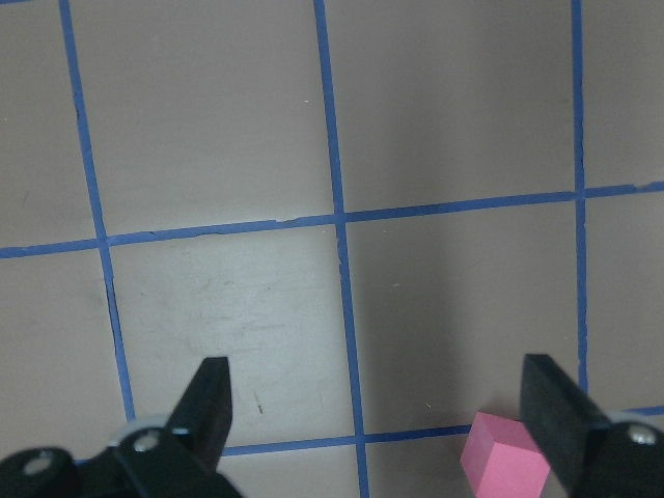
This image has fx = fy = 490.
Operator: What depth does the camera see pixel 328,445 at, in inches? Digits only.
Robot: 20.5
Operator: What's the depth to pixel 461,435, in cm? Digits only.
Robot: 51.9
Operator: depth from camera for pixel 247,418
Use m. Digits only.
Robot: 0.515
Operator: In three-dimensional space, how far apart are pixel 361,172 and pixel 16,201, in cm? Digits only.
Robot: 34.3
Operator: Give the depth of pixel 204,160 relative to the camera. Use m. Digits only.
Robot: 0.475
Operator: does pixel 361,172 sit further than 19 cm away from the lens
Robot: yes
